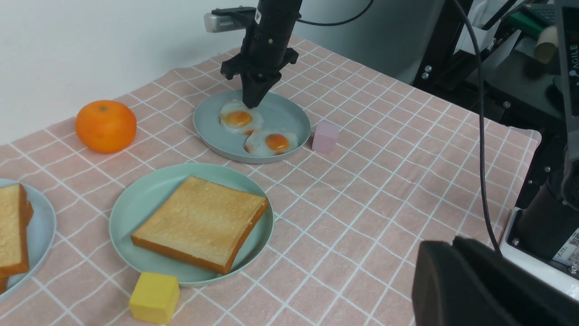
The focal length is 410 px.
1. Can you tell how far the spot at pixel (367,240) is from the camera?
a) 10 cm
b) 17 cm
c) 32 cm
d) 58 cm
d
2. closer to camera: the spot at pixel (111,84) or the spot at pixel (559,259)?
a) the spot at pixel (559,259)
b) the spot at pixel (111,84)
a
3. how much further back is the spot at pixel (272,137) compared to the spot at pixel (14,161)
a) 6 cm
b) 47 cm
c) 24 cm
d) 12 cm
d
4. In this picture, how far from the camera is the spot at pixel (458,191)?
a) 69 cm
b) 139 cm
a
5. From this vantage point, how far off is the spot at pixel (245,183)?
a) 101 cm
b) 60 cm
b
